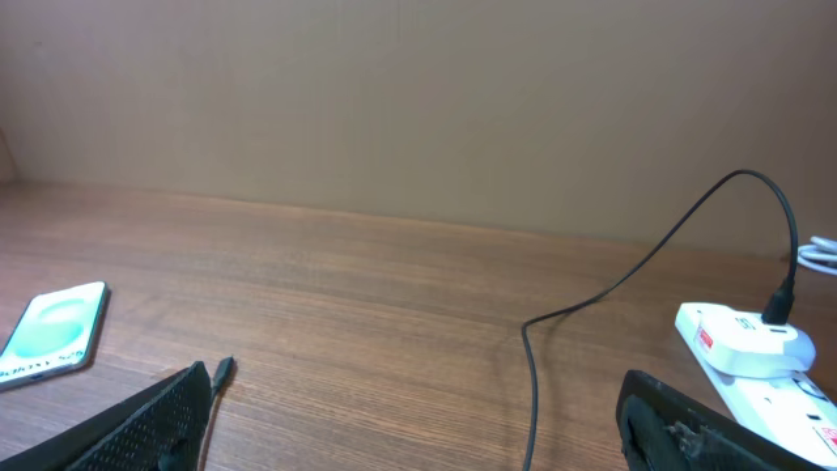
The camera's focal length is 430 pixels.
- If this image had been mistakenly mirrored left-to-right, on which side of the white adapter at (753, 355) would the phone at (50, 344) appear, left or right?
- Right
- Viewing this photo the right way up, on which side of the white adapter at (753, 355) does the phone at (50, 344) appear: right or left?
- Left
